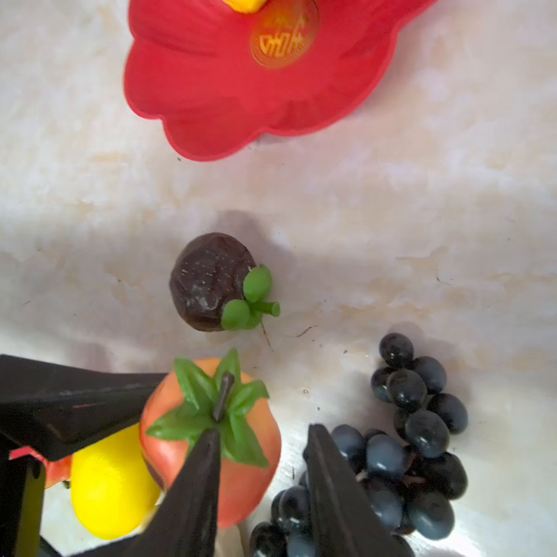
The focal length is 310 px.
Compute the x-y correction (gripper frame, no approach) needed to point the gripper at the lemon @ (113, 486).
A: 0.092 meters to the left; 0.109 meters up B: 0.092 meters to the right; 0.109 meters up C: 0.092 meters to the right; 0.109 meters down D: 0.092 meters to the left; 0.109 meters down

D

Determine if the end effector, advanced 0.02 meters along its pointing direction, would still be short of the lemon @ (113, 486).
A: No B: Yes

B

